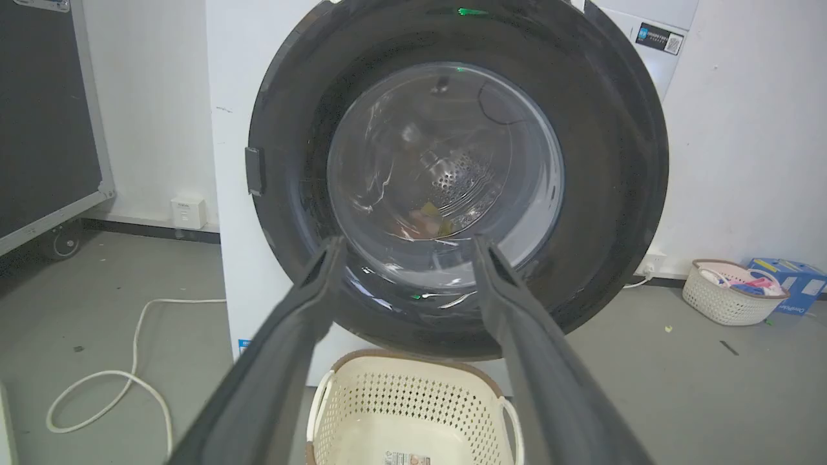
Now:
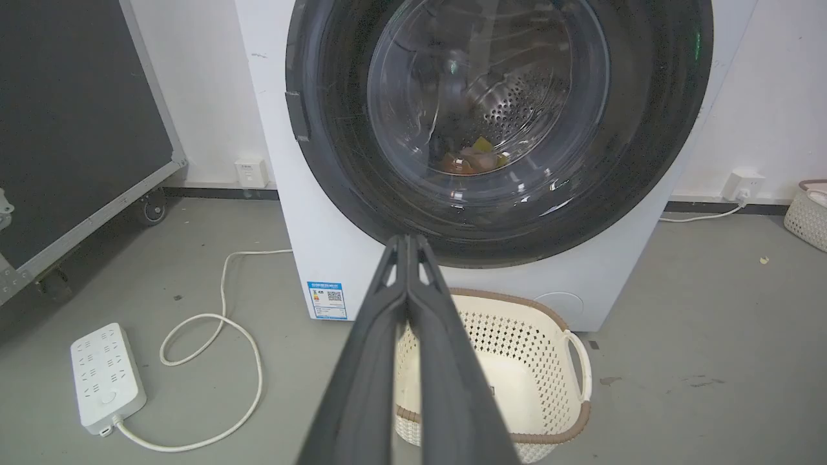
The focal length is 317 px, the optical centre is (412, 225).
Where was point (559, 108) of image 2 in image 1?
[498, 189]
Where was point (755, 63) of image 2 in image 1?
hidden
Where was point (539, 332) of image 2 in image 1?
[475, 398]
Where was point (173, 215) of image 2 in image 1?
[88, 250]
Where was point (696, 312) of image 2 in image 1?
[616, 376]
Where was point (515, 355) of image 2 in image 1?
[452, 422]
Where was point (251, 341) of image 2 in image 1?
[161, 405]
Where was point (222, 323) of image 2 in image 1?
[130, 382]
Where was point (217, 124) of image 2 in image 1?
[158, 159]
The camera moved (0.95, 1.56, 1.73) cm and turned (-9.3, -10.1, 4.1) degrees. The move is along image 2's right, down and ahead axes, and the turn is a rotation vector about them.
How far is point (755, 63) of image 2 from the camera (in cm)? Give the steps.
Same point in image 1: hidden, so can't triangulate
Estimated depth ≈ 81.9 cm
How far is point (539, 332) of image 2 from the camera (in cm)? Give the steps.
Same point in image 1: (475, 398)
Lens distortion: small
Corrected for the turn = (475, 398) rotated by (9.3, 10.1, -4.1) degrees = (540, 337)
Disparity in y = 337 - 332 = 5 px, too small to triangulate
Estimated depth ≈ 56.7 cm
